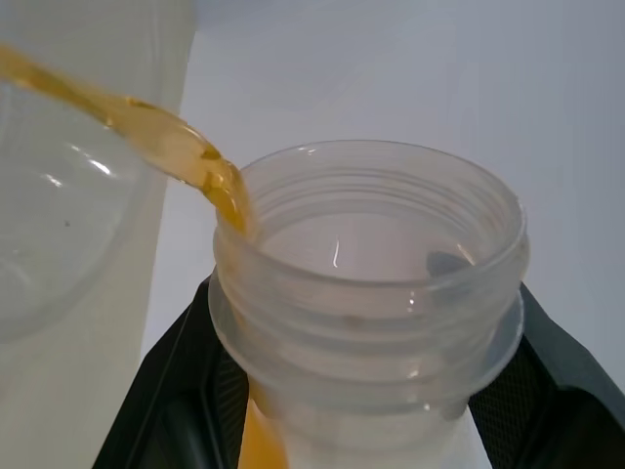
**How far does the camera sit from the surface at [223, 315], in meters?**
0.070 meters.

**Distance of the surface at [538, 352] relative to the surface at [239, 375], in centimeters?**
5.1 centimeters.

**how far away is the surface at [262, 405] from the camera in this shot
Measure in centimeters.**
7.1 centimeters.

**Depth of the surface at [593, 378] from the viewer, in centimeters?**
5.9 centimeters.

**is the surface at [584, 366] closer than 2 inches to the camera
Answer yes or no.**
No.

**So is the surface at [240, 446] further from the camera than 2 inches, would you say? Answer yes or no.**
Yes.

